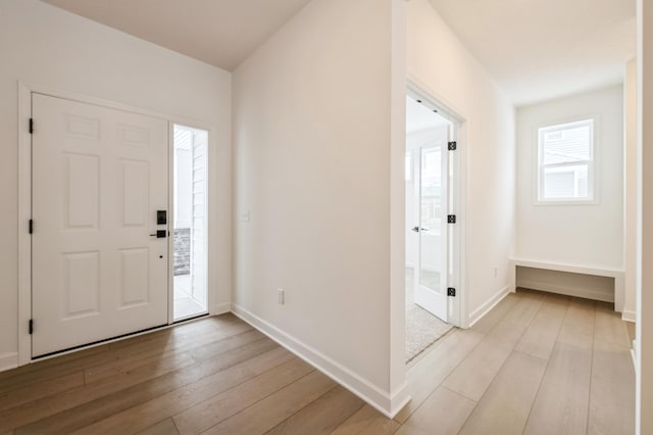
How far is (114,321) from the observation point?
238 cm

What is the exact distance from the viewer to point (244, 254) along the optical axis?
2.89 m

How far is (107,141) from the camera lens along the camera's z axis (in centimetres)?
234

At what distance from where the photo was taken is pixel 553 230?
12.7 ft

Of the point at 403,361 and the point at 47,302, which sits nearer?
the point at 403,361

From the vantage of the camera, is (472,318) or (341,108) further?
(472,318)

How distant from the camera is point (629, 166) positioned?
9.37ft

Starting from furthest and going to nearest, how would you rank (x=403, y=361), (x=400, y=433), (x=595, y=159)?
1. (x=595, y=159)
2. (x=403, y=361)
3. (x=400, y=433)

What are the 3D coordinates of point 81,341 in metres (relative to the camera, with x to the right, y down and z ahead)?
(-2.08, 1.05, 2.23)

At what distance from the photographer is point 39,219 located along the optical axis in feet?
6.75

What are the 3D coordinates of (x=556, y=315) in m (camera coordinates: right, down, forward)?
(2.65, 1.12, 3.02)

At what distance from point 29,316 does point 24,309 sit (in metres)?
0.06

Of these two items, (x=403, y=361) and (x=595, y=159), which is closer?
(x=403, y=361)

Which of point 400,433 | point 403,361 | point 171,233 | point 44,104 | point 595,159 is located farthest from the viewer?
point 595,159

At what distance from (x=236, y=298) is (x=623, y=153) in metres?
4.96

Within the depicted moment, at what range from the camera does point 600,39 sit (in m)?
2.53

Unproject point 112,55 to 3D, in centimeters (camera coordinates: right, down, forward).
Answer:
(-192, -145, 236)

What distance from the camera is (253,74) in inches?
108

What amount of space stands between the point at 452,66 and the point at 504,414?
2.72 m

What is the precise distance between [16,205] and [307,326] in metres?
2.36

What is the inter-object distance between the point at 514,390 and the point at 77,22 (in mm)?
4339

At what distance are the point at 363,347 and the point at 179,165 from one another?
427cm

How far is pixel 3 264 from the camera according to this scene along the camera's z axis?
1917 mm
